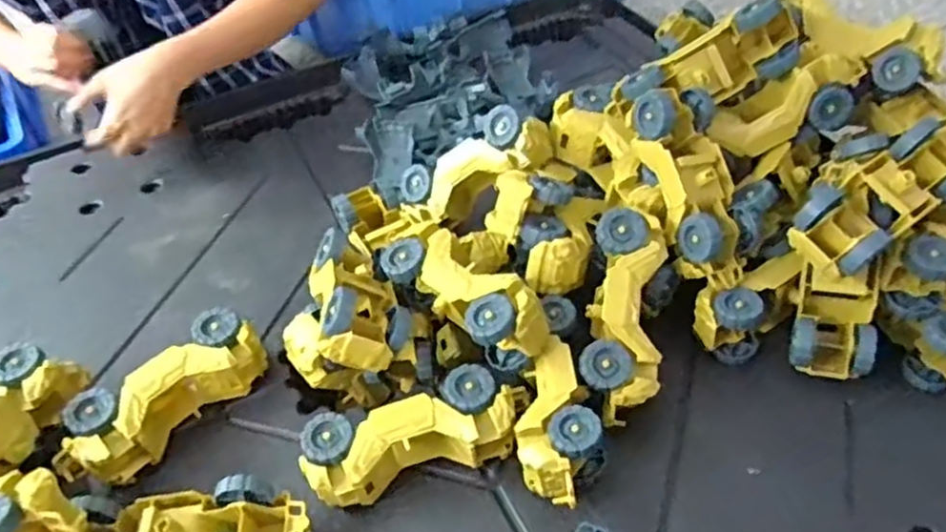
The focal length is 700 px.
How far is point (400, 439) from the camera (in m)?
0.516
